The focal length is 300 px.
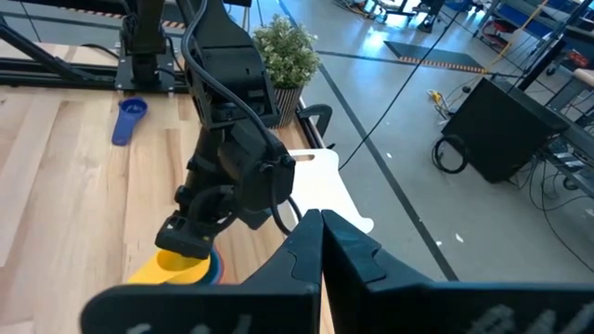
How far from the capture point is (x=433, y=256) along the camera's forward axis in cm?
170.7

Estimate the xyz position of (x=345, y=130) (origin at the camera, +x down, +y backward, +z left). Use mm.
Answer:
(-304, -2332, -393)

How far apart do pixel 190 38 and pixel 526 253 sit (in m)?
2.36

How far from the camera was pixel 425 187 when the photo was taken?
2098 millimetres

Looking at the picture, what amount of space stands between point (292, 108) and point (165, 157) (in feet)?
1.01

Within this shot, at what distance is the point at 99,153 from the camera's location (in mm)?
562

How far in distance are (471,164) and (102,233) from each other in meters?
2.62

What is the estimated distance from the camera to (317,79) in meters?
2.77

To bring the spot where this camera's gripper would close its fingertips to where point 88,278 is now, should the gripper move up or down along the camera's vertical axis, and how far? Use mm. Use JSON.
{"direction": "down", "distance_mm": 134}

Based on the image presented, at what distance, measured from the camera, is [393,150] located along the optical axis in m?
2.31

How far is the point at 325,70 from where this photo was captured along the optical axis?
2.92 m

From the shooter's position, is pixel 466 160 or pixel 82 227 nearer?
pixel 82 227

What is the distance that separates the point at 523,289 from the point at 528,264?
7.793ft

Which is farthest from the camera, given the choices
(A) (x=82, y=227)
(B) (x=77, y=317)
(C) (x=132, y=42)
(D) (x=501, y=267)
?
(D) (x=501, y=267)

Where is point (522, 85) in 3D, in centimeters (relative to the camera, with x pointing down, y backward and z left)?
(-85.1, -302.8, -230.5)

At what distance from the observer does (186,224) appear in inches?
12.49

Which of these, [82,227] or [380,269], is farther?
[82,227]

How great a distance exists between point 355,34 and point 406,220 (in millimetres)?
2800

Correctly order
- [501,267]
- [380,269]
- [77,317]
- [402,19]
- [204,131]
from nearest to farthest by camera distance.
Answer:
[380,269] → [204,131] → [77,317] → [501,267] → [402,19]

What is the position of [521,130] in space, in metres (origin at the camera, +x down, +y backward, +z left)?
(-0.272, -2.064, -1.564)

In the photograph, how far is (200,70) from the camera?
0.27 metres

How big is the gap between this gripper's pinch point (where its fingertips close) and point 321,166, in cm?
52.1

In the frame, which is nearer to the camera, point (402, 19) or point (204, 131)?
point (204, 131)

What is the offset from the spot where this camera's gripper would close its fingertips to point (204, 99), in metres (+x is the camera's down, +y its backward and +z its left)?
(-0.085, -0.177, 0.096)

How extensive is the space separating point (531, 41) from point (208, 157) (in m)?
5.94

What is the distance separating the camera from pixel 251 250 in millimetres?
512

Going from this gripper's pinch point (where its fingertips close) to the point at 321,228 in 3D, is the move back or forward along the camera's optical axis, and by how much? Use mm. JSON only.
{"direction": "back", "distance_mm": 22}
